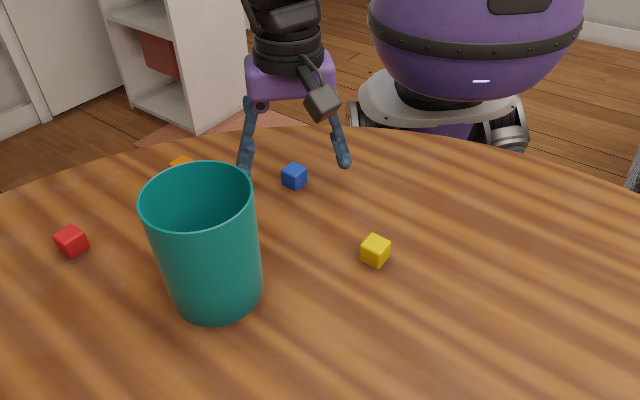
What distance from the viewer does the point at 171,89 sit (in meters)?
2.247

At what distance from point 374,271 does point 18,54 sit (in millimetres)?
2046

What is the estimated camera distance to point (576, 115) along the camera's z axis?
2.108 metres

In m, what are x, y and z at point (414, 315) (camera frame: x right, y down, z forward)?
(0.085, 0.104, 0.421)

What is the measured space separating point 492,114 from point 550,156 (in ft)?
2.974

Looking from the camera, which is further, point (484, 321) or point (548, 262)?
point (548, 262)

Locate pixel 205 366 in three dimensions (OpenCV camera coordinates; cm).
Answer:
(-9.5, 13.8, 38.5)

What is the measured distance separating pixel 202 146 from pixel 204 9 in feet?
4.375

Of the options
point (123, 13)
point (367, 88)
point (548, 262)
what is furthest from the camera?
point (123, 13)

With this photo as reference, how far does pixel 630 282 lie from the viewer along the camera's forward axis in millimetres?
448

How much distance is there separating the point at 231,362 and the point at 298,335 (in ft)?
0.199

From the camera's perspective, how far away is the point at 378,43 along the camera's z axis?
0.930 m

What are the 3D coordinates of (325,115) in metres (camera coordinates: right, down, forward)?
(0.005, -0.072, 0.398)

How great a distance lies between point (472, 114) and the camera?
110.6 centimetres

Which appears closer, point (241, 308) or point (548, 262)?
point (241, 308)

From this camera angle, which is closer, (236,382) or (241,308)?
(236,382)

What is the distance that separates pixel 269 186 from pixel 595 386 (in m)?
0.378

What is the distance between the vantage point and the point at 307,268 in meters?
0.465

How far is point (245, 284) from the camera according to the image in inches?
15.63

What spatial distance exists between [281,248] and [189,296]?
0.412 ft

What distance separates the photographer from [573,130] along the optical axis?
6.607 feet

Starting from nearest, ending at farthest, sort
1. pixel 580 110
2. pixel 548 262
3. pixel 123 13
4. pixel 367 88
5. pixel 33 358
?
pixel 33 358
pixel 548 262
pixel 367 88
pixel 123 13
pixel 580 110

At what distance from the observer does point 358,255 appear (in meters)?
0.477
